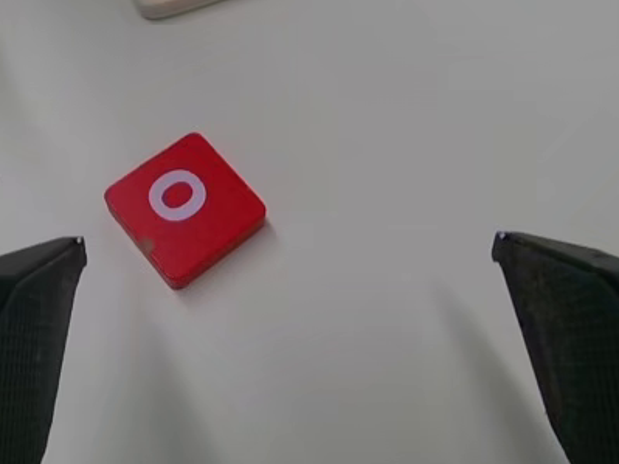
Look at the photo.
Operator: Need depth of the surface at 238,320 from the camera. No need to be exact. Reply in plain English.
Robot: From where the picture was taken, the surface at 238,320 is about 159 mm away.
Operator: Need depth of the surface at 200,186 from the camera. No need to be exact. Reply in plain English.
Robot: From where the picture was taken, the surface at 200,186 is about 161 mm away.
Operator: Need depth of the surface at 489,421 from the camera. No need to be exact. Reply in plain English.
Robot: From where the picture was taken, the surface at 489,421 is about 162 mm away.
Operator: Need depth of the surface at 433,396 from the camera. No need to be exact. Reply in plain English.
Robot: From where the picture was taken, the surface at 433,396 is about 162 mm away.
Operator: Need depth of the surface at 115,422 from the camera. No need to be exact. Reply in plain English.
Robot: From where the picture was taken, the surface at 115,422 is about 143 mm away.
Operator: Need depth of the surface at 168,425 from the camera. No need to be exact. Reply in plain English.
Robot: From where the picture was taken, the surface at 168,425 is about 146 mm away.
Operator: How far is the surface at 368,280 to the surface at 168,425? No need to be exact. Reply in plain English.
Robot: The estimated distance from the surface at 168,425 to the surface at 368,280 is 65 mm.
Operator: Can you tell how far the surface at 368,280 is from the camera? No need to be exact. Reply in plain English.
Robot: The surface at 368,280 appears at a camera distance of 170 mm.
